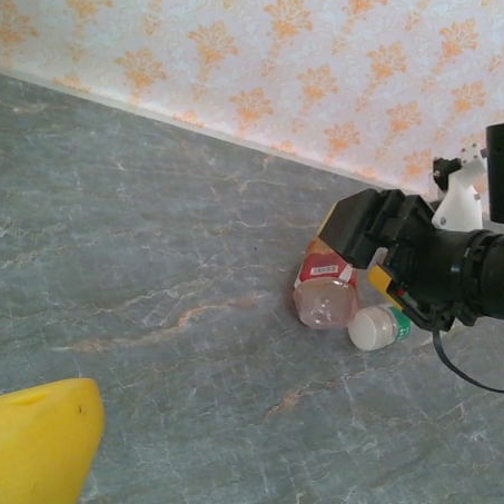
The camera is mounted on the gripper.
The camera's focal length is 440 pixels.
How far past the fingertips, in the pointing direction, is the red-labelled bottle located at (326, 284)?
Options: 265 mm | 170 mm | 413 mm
265 mm
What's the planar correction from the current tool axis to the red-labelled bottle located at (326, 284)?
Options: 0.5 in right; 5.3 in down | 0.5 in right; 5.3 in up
0.5 in right; 5.3 in down
